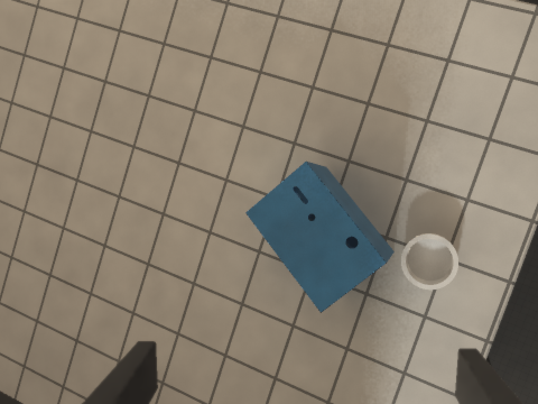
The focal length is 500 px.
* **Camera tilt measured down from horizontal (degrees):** 72
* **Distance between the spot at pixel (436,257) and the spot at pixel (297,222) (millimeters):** 130
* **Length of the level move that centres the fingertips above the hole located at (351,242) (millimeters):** 29
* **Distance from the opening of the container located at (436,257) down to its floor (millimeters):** 17
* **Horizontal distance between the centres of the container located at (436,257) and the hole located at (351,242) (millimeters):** 59
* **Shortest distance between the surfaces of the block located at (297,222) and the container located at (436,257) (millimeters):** 7
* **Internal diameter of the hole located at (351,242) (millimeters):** 9
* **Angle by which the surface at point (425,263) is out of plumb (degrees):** 90
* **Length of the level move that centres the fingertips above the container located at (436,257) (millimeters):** 30
